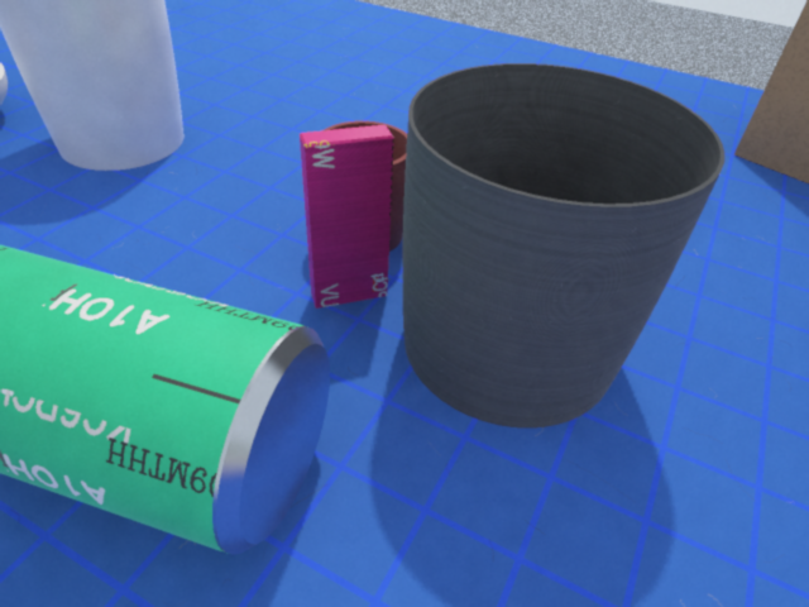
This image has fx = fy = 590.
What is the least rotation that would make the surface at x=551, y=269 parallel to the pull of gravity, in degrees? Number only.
1

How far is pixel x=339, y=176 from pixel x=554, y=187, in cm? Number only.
9.3

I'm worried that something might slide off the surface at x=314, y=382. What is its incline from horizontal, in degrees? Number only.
90

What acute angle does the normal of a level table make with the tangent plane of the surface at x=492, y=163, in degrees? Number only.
2

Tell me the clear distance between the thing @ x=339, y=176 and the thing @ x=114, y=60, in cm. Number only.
14.7

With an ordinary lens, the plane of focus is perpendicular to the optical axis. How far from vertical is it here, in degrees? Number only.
42

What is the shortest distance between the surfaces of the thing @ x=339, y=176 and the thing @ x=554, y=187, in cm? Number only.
1.0

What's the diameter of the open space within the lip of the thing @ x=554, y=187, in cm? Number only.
9.4

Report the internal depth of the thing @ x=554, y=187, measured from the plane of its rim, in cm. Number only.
9.1

